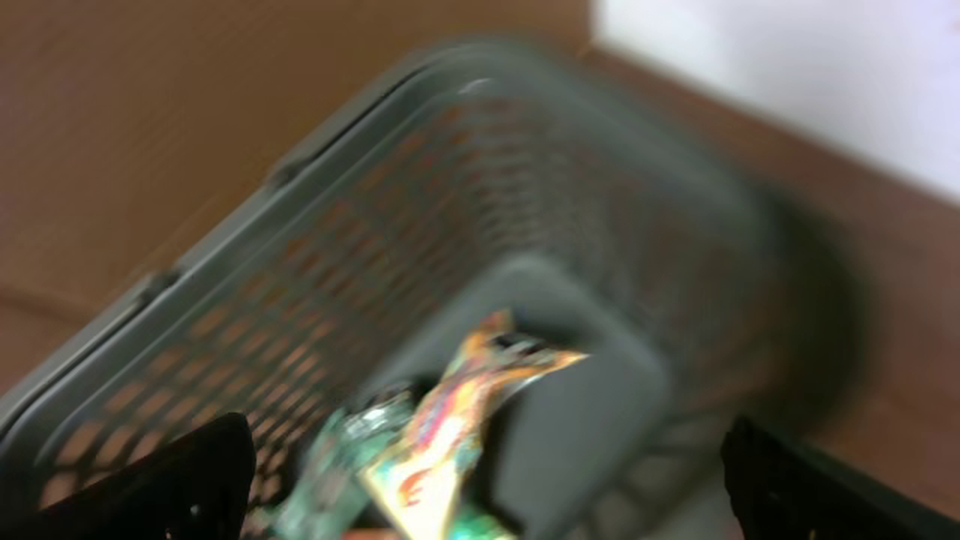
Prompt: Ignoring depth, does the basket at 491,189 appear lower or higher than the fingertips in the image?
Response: In the image, the basket at 491,189 appears higher than the fingertips.

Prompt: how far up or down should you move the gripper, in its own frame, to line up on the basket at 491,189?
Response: Go 0.052 m down.

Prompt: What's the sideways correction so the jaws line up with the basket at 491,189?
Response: Should be 0.006 m to the right.

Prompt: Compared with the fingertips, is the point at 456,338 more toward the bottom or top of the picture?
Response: The point at 456,338 is closer to the top edge than the fingertips.

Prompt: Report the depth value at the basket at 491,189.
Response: Roughly 0.425 m from the viewpoint.

